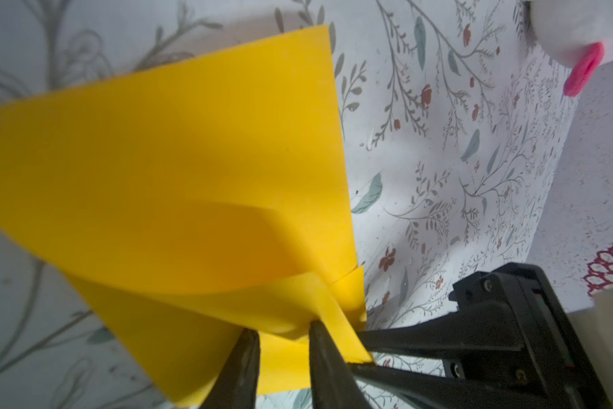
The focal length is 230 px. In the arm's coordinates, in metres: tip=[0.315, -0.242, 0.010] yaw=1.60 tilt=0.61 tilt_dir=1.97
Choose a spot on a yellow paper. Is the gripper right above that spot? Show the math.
Yellow paper: pixel (167, 179)
Where the gripper would land: (284, 337)
Offset right in the picture ≈ -0.034 m
Offset up in the picture ≈ 0.063 m
Picture right, in the arm's axes = (cos(yaw), sin(yaw)) = (cos(1.60), sin(1.60)) = (-0.029, 1.000)
Picture up, in the arm's axes = (-sin(yaw), cos(yaw)) = (-1.000, -0.029)
Move = offset right · picture right + offset up · picture up = -0.034 · (-0.029, 1.000) + 0.063 · (-1.000, -0.029) = (-0.062, -0.036) m
New position = tip + move = (0.315, -0.242) + (-0.062, -0.036) = (0.253, -0.278) m
Distance to move = √((-0.062)² + (-0.036)²) = 0.072 m
Lined up (within 0.02 m)? 0.072 ≥ 0.02, so no
